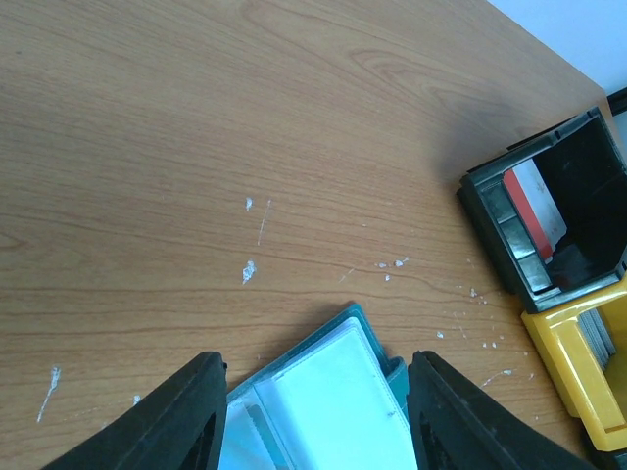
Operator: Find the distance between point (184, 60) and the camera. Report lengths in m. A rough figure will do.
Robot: approx. 0.22 m
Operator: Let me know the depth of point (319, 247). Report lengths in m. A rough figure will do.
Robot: approx. 0.23 m
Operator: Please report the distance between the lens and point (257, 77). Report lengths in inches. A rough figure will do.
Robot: approx. 10 in
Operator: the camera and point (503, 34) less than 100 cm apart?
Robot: yes
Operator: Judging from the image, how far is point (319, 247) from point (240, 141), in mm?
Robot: approx. 78 mm
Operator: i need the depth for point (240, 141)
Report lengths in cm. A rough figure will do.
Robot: approx. 22 cm
